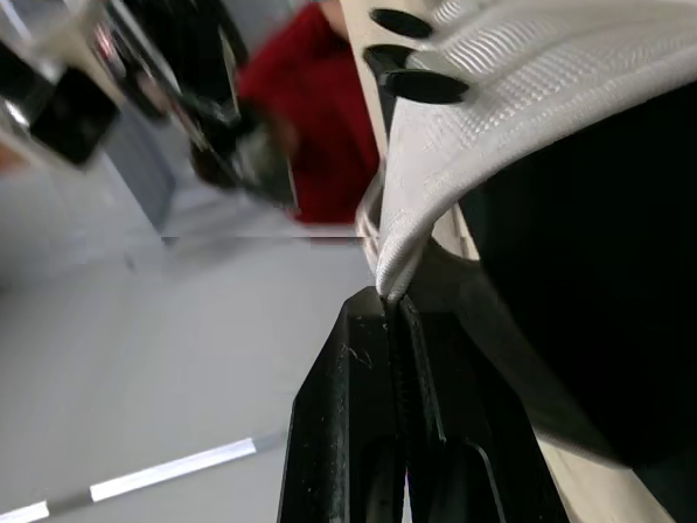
**Question:** How far away from the viewer does the point at (364, 351) sit? A rough figure will do.
**Answer:** 68 mm

**Question:** Guess how far the point at (16, 70) is from the lens. A rough figure will do.
**Answer:** 192 mm

**Question:** Checking: how far is the point at (288, 454) from my camera right now? A rough figure will do.
**Answer:** 58 mm

**Question:** What's the length of the vector from the point at (88, 165) to the point at (41, 51)? A rough figure will do.
**Answer:** 50 mm

